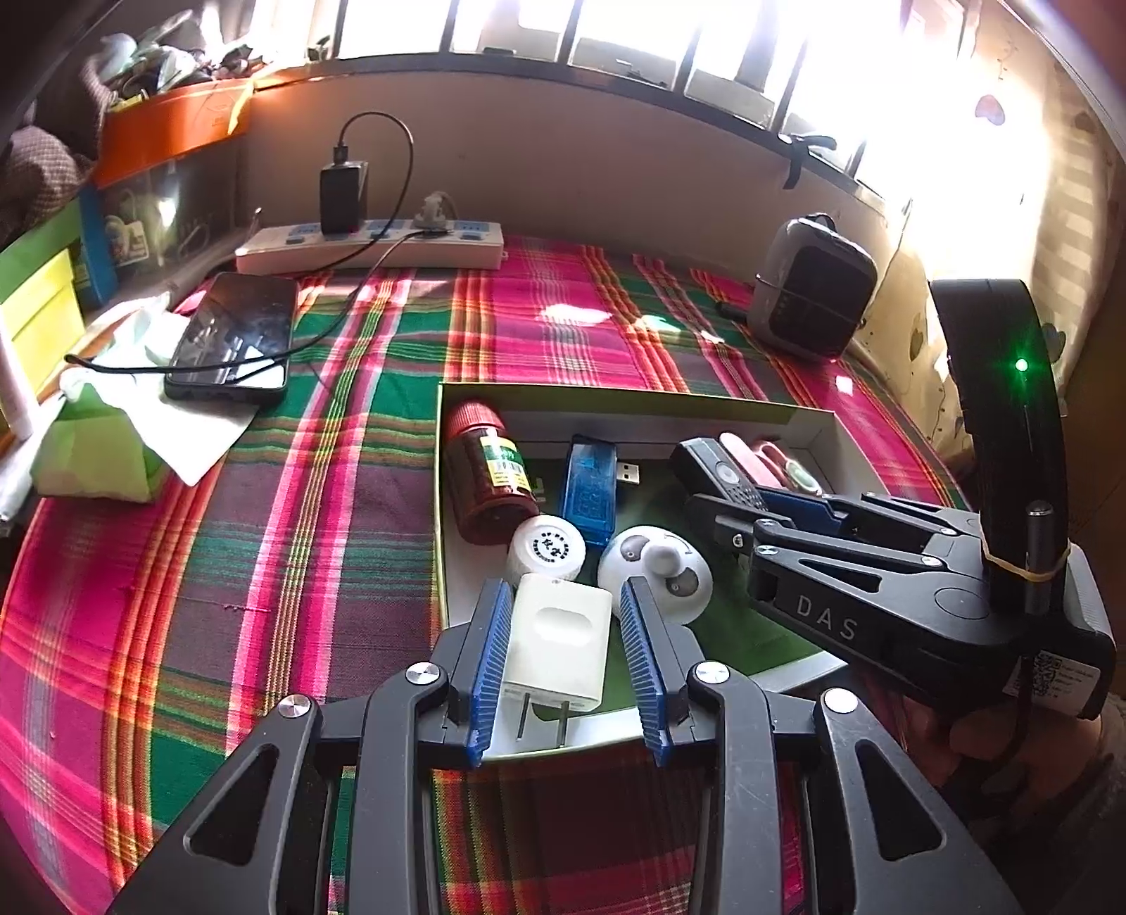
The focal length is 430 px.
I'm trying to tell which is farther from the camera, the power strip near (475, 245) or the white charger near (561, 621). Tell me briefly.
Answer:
The power strip.
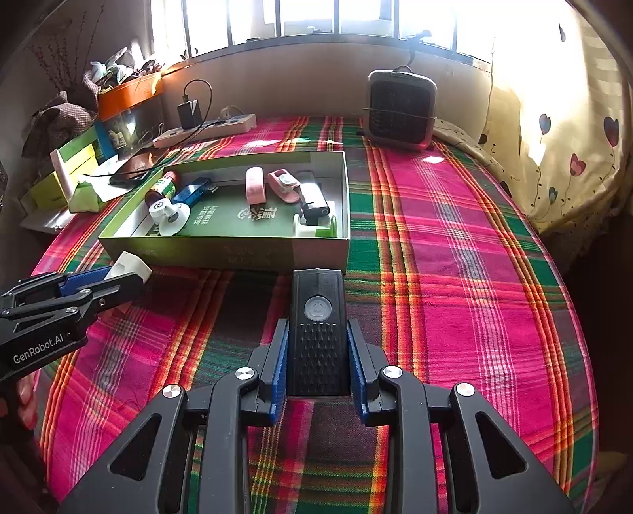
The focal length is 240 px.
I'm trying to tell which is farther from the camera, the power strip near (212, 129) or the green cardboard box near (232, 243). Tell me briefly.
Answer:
The power strip.
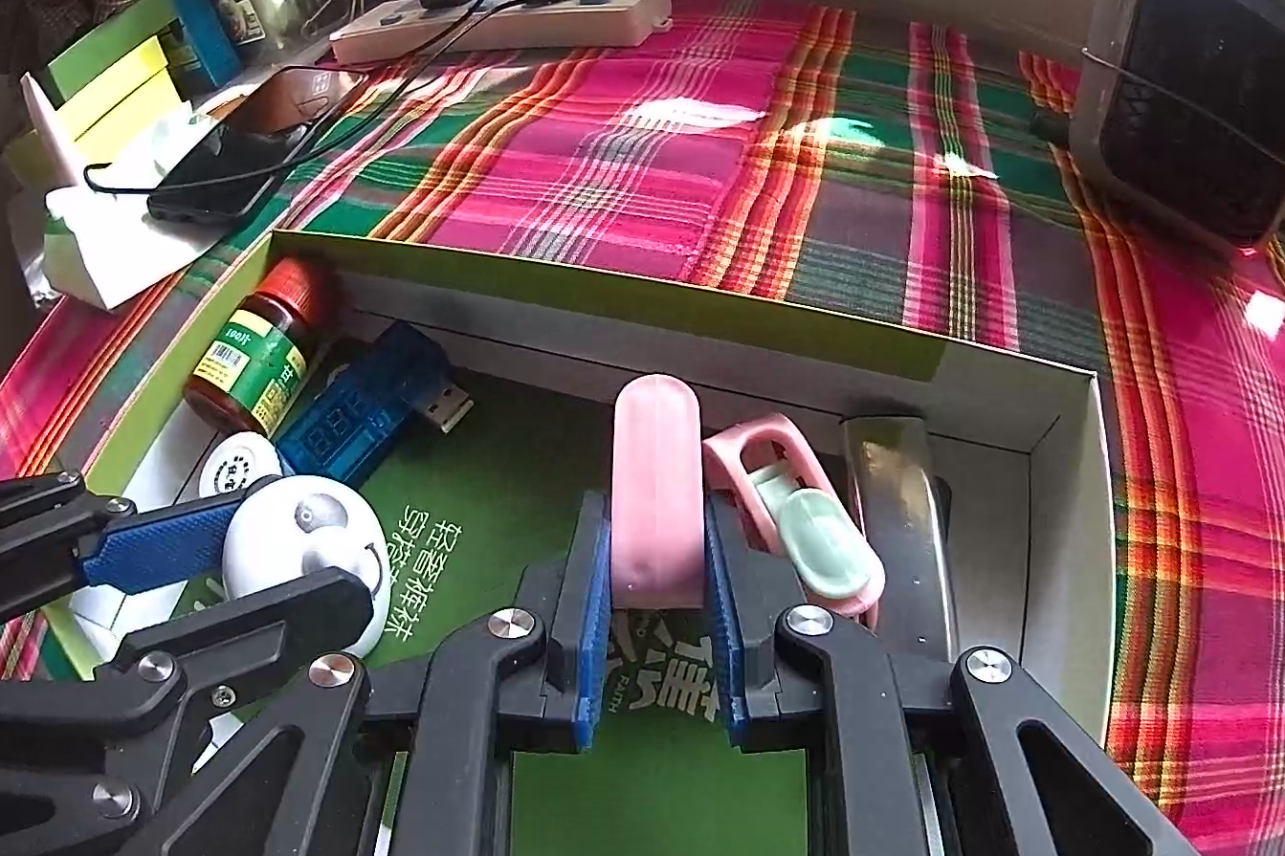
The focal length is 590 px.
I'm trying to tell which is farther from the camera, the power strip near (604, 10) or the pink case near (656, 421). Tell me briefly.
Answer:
The power strip.
